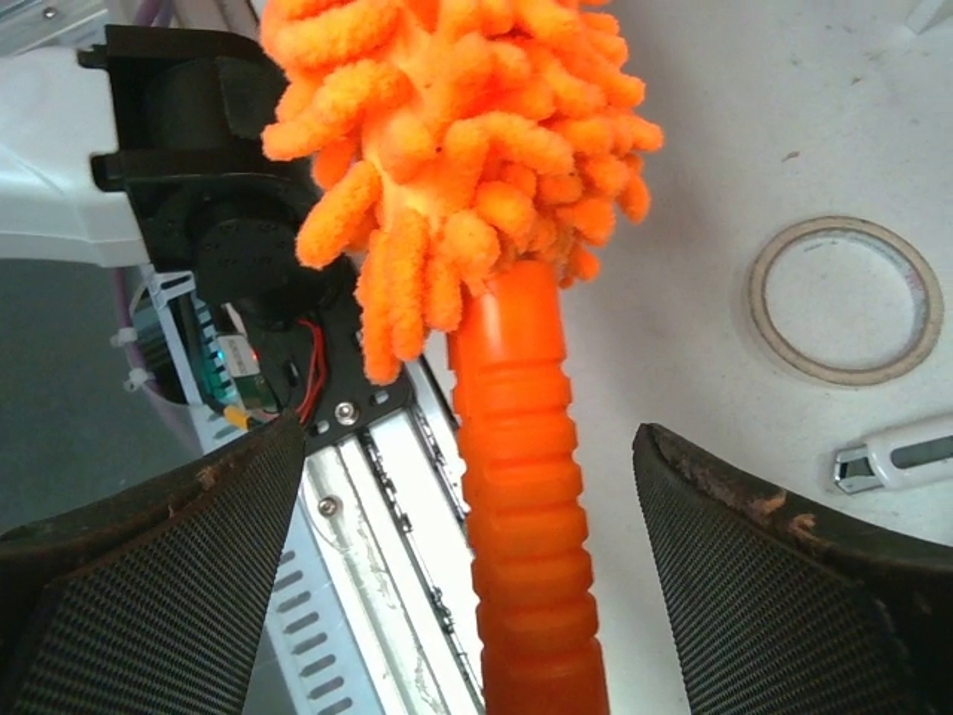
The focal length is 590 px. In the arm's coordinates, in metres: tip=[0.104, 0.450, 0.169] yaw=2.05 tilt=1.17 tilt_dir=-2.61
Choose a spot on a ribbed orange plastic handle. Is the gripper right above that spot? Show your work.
Ribbed orange plastic handle: pixel (538, 618)
Where the gripper would land: (468, 432)
Offset right in the image: about 0.017 m
Offset up in the image: about -0.039 m
Image right, in the arm's axes = (cos(yaw), sin(yaw)) = (cos(2.05), sin(2.05)) = (-0.461, 0.887)
Image up, in the arm's axes = (-sin(yaw), cos(yaw)) = (-0.887, -0.461)
Move = offset right * image right + offset up * image up = 0.017 * (-0.461, 0.887) + (-0.039) * (-0.887, -0.461) = (0.027, 0.033) m
New position = tip + move = (0.104, 0.450) + (0.027, 0.033) = (0.131, 0.483) m
Length of the move = sqrt(0.027^2 + 0.033^2) = 0.043 m
Lined up (within 0.02 m)? 0.043 >= 0.02, so no
